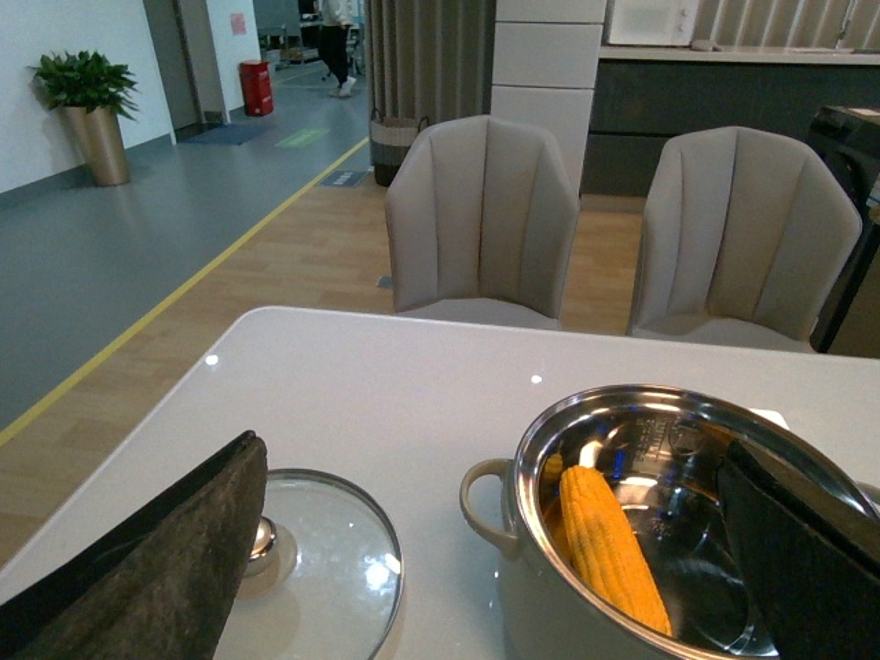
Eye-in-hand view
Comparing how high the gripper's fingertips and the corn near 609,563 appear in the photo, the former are higher.
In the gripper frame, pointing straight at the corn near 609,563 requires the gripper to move down.
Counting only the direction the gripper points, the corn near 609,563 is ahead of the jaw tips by 15.5 cm.
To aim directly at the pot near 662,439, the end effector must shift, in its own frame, down.
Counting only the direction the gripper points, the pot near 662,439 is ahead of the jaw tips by 27.1 cm.
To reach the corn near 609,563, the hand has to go right.
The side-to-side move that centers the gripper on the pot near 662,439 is 17.5 cm right.
